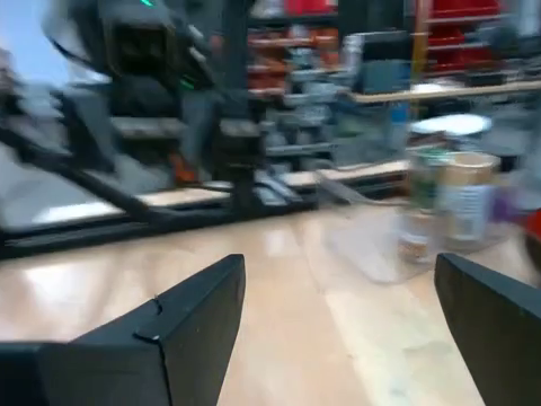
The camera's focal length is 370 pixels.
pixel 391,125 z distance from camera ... 9 feet
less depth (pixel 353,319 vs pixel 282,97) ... Pixel 353,319
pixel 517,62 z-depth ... 8 feet
